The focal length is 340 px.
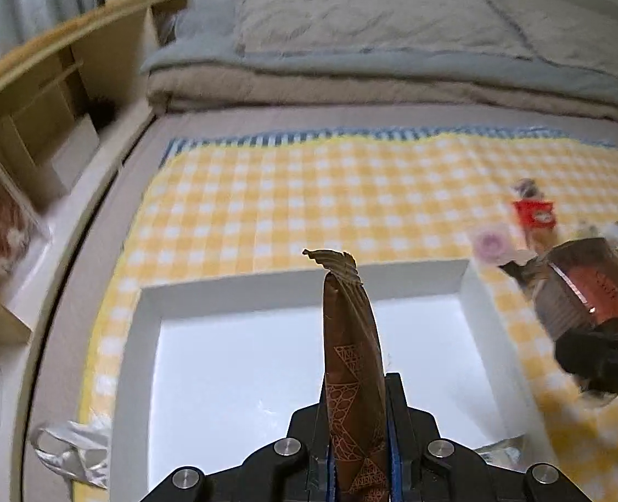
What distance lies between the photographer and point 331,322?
7.5 cm

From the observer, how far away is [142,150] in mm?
558

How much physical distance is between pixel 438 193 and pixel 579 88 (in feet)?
2.030

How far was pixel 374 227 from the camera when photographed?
386 mm

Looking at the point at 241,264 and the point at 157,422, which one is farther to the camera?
the point at 241,264

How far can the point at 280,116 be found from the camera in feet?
2.013

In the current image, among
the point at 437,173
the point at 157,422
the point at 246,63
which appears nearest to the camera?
the point at 157,422

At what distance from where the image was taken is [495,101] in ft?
2.055

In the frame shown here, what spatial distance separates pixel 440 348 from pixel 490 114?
1.875ft

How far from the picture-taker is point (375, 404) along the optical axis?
75 millimetres

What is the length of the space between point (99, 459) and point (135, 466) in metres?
0.036

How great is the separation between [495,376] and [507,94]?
2.191 ft

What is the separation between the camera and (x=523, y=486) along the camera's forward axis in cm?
5.0

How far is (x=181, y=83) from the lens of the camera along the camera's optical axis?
1.967ft

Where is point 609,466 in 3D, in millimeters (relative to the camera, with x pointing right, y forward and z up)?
(258, 162, -183)

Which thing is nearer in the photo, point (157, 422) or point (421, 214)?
point (157, 422)

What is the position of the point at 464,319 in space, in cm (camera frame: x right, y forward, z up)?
(14.3, 28.6, -6.1)

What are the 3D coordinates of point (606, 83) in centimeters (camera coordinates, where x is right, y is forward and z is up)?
(75.5, 56.5, 49.9)

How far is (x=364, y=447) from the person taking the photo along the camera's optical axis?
7.2 centimetres

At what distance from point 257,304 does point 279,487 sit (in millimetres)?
234

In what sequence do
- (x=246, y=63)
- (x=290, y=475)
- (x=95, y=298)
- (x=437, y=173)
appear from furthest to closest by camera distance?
1. (x=246, y=63)
2. (x=437, y=173)
3. (x=95, y=298)
4. (x=290, y=475)

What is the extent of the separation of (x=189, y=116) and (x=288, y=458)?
2.327 feet
